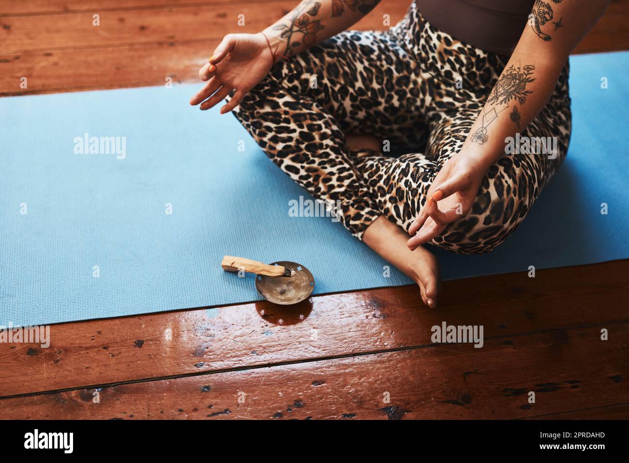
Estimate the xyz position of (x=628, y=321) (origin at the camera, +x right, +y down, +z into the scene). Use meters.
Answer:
(0.61, 0.17, 1.09)

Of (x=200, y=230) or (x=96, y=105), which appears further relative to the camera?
(x=96, y=105)

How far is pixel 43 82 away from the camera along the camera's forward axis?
1.58m

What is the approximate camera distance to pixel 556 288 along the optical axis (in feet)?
3.74

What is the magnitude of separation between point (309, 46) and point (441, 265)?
53 centimetres

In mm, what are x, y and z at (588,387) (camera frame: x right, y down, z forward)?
(477, 272, 985)

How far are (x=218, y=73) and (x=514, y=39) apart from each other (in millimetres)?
571

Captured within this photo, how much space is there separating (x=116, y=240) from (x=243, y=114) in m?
0.37

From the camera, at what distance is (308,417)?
0.92 m

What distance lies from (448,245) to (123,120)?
899 mm

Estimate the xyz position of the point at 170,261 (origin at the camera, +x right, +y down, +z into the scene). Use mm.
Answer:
(-289, 60, 1130)

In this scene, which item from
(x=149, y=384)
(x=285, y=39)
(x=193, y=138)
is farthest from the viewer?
(x=193, y=138)

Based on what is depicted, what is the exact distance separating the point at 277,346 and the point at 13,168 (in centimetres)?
77

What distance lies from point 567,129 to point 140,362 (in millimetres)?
966

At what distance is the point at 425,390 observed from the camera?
97 cm

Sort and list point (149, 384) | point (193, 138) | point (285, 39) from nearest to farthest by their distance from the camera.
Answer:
point (149, 384)
point (285, 39)
point (193, 138)

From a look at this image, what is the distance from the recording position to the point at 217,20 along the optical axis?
188 centimetres

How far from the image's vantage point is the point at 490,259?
1.18 meters

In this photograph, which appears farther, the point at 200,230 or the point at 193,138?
the point at 193,138

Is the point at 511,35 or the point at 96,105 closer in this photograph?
the point at 511,35

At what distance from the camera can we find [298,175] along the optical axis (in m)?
1.19

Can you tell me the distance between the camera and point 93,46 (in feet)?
5.70

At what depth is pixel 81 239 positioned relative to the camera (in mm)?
1163
